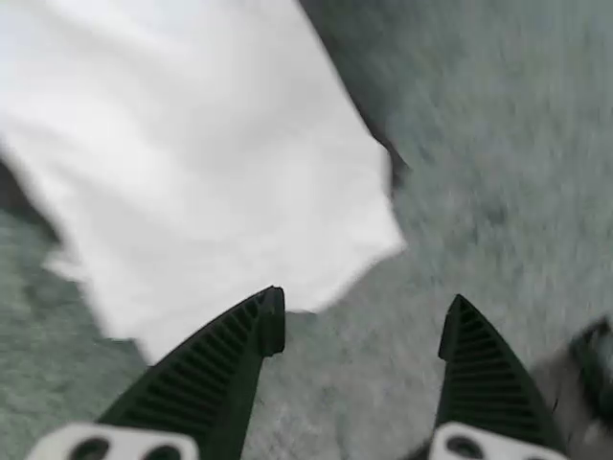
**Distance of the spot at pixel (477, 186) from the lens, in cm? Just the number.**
27.2

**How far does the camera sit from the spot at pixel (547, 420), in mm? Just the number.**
80

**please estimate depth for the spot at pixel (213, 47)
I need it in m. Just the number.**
0.244

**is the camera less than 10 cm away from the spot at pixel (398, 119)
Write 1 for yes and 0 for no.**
0

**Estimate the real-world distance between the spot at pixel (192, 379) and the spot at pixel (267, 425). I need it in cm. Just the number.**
21.4

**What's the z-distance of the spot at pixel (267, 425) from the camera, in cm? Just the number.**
28.4

